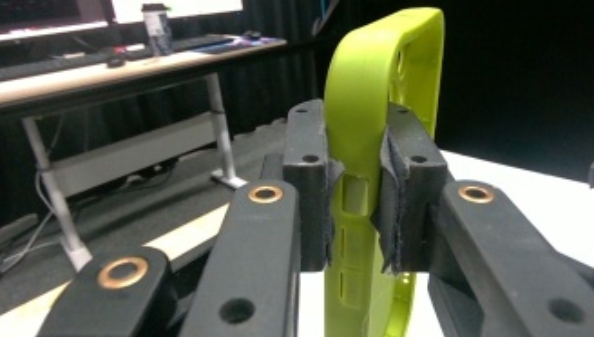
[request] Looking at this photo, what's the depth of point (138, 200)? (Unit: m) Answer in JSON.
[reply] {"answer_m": 2.022}
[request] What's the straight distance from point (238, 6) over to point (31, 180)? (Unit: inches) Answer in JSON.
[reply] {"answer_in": 48.9}
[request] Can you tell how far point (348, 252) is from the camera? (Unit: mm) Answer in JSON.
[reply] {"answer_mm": 110}
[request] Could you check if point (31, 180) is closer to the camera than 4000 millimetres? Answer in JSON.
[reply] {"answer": true}
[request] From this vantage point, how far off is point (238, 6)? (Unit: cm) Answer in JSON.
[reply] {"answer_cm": 184.2}
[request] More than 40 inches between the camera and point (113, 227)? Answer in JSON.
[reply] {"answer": true}
